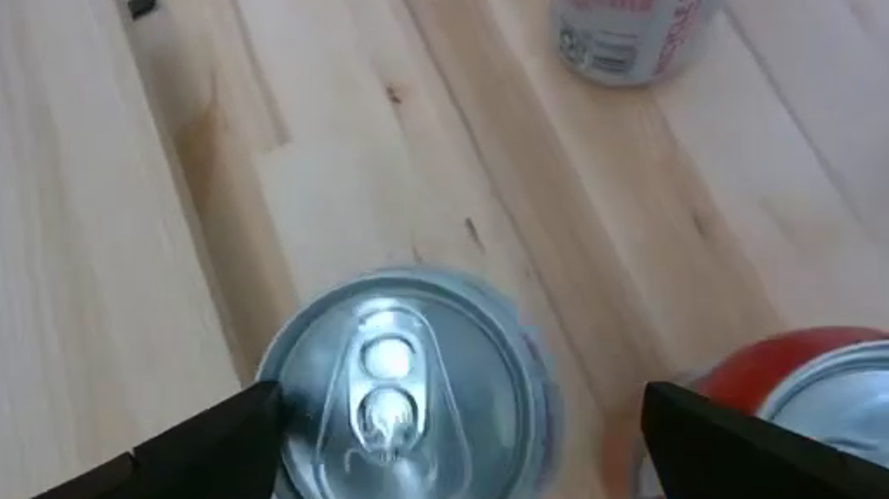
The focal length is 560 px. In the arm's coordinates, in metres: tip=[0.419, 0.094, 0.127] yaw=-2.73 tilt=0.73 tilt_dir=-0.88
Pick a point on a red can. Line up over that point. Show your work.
Red can: at (858, 401)
Where the gripper would land: (464, 409)
Offset right in the picture ≈ 0.067 m
Offset up in the picture ≈ -0.002 m
Picture right, in the arm's axes = (cos(yaw), sin(yaw)) = (cos(-2.73), sin(-2.73)) = (-0.916, -0.400)
Picture up, in the arm's axes = (-sin(yaw), cos(yaw)) = (0.400, -0.916)
Move = offset right × picture right + offset up × picture up = 0.067 × (-0.916, -0.400) + (-0.002) × (0.400, -0.916) = (-0.062, -0.025) m
Target = tip + move = (0.419, 0.094) + (-0.062, -0.025) = (0.357, 0.069) m
Length of the move = √((-0.062)² + (-0.025)²) = 0.067 m
Already lined up (within 0.02 m)? 0.067 ≥ 0.02, so no
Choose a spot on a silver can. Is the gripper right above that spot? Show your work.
Silver can: at (399, 418)
Where the gripper would land: (464, 409)
Offset right in the picture ≈ -0.012 m
Offset up in the picture ≈ -0.001 m
Picture right, in the arm's axes = (cos(yaw), sin(yaw)) = (cos(-2.73), sin(-2.73)) = (-0.916, -0.400)
Picture up, in the arm's axes = (-sin(yaw), cos(yaw)) = (0.400, -0.916)
Move = offset right × picture right + offset up × picture up = -0.012 × (-0.916, -0.400) + (-0.001) × (0.400, -0.916) = (0.011, 0.006) m
Target = tip + move = (0.419, 0.094) + (0.011, 0.006) = (0.430, 0.100) m
Length of the move = √(0.011² + 0.006²) = 0.013 m
Lined up (within 0.02 m)? 0.013 < 0.02, so yes
